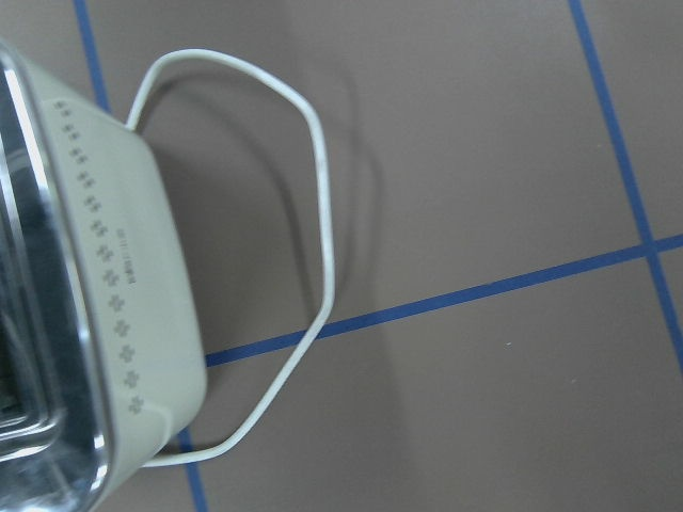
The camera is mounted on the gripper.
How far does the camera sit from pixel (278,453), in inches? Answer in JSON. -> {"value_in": 15.7}
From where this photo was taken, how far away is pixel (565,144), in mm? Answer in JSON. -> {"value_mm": 408}
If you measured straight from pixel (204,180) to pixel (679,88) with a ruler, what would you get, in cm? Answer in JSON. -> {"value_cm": 40.2}
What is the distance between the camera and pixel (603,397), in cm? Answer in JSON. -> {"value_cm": 39.9}
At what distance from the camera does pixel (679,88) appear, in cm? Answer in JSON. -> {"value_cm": 41.0}
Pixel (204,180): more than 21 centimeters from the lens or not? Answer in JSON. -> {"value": true}
